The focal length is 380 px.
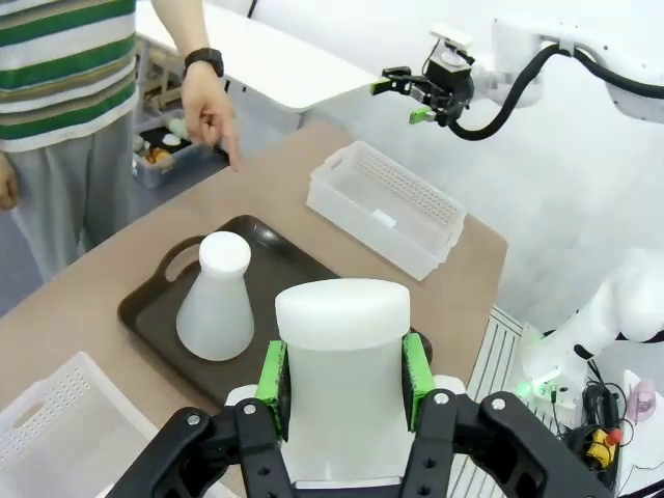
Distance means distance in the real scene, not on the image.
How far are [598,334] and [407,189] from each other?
1.745ft

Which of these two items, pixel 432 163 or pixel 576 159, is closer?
pixel 576 159

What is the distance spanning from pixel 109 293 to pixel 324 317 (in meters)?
0.475

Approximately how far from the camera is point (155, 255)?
0.537m

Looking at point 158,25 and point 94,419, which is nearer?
point 94,419

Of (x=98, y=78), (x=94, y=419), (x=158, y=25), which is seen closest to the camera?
(x=94, y=419)

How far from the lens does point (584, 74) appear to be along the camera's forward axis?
1.117 metres

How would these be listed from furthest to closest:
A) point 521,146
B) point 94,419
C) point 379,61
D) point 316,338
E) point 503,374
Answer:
point 379,61, point 521,146, point 503,374, point 94,419, point 316,338

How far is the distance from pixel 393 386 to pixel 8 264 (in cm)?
184.3

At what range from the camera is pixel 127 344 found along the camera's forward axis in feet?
1.428

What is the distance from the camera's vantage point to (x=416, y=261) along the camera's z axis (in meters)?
0.665

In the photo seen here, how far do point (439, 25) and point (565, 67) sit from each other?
3.375 ft

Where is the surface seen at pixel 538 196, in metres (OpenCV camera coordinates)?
(0.902, -0.249, 1.452)

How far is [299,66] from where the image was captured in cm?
123.1

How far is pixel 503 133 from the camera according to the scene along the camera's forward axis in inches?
56.34

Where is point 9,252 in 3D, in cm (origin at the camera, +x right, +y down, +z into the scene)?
(-147.6, -0.5, 126.8)

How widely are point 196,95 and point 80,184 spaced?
0.463m

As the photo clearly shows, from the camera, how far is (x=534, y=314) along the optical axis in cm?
166.7

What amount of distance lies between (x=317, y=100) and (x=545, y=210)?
108.3 centimetres

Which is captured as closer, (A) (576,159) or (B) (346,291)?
(B) (346,291)

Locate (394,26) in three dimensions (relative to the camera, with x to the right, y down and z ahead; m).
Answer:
(0.288, -1.035, 1.479)

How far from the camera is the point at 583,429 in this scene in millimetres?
713

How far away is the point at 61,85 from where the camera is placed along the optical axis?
495 millimetres
